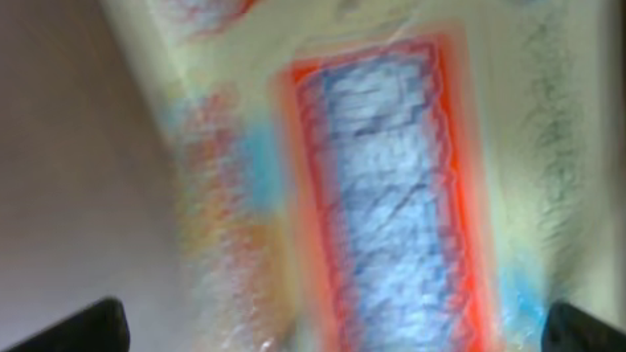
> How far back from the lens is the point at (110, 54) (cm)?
Approximately 13.1 cm.
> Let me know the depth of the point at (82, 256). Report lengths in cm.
Approximately 15.1 cm.
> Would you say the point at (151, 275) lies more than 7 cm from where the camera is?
Yes.
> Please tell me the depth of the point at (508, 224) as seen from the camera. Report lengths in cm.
Approximately 13.6 cm.
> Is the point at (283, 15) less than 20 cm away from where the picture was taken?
Yes.
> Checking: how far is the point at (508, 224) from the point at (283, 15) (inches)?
Approximately 3.8 in.
